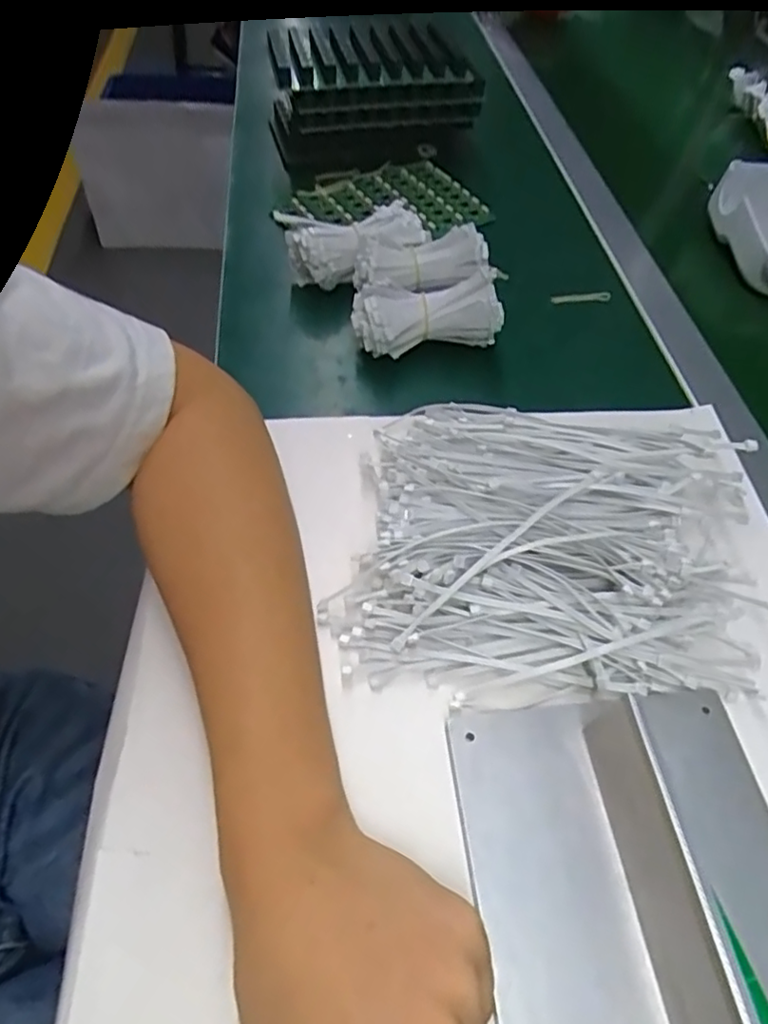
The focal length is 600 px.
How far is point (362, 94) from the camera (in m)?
0.557
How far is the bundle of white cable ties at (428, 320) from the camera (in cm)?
44.8
